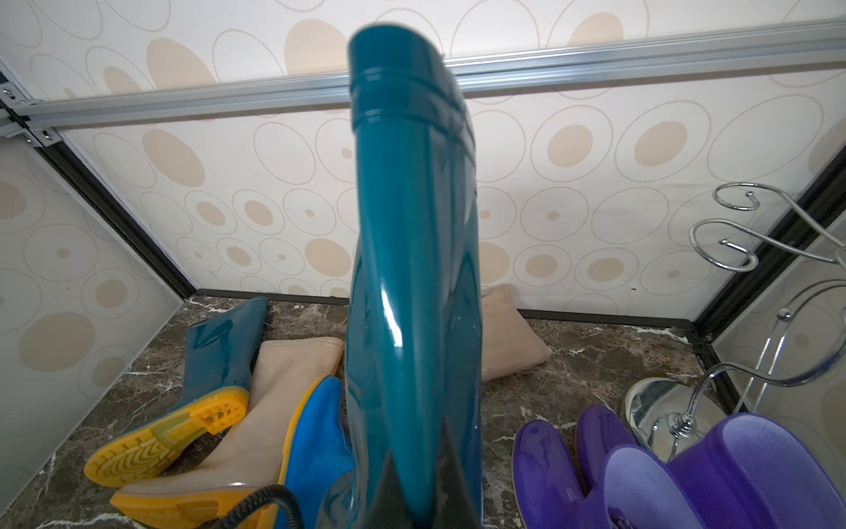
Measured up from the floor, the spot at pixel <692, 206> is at 0.225 metres.
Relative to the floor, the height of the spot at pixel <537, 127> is 0.345 metres.
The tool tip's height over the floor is 0.412 metres.
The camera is 0.513 metres above the floor.
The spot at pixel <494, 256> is 0.114 metres above the floor.
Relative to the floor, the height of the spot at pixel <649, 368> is 0.000 metres.
